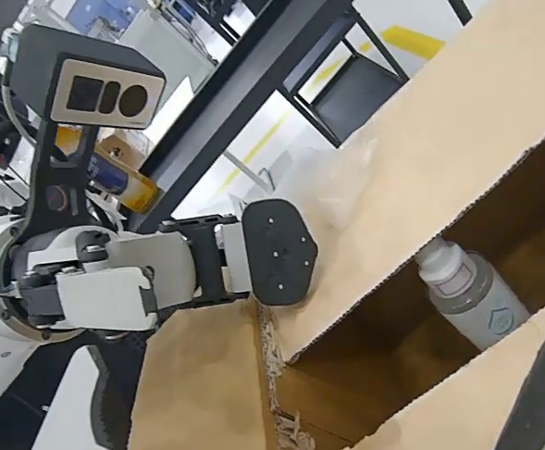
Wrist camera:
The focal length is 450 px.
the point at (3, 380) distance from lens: 34 centimetres
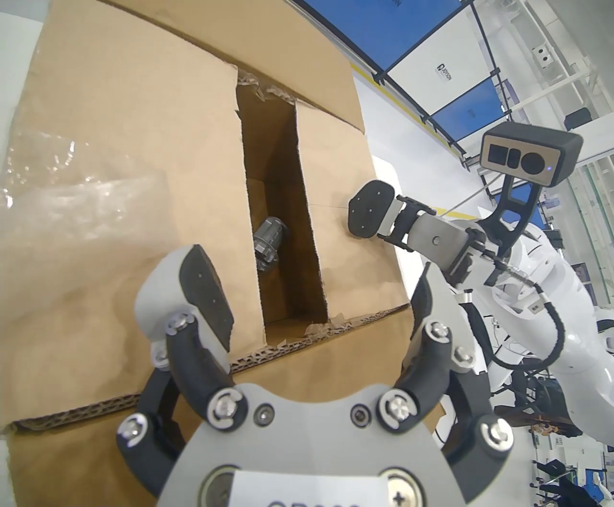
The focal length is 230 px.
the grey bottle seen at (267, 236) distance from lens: 29 centimetres
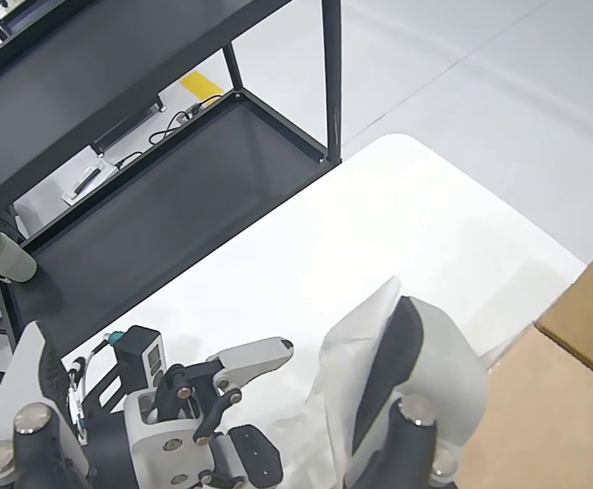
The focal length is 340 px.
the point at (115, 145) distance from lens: 135 centimetres
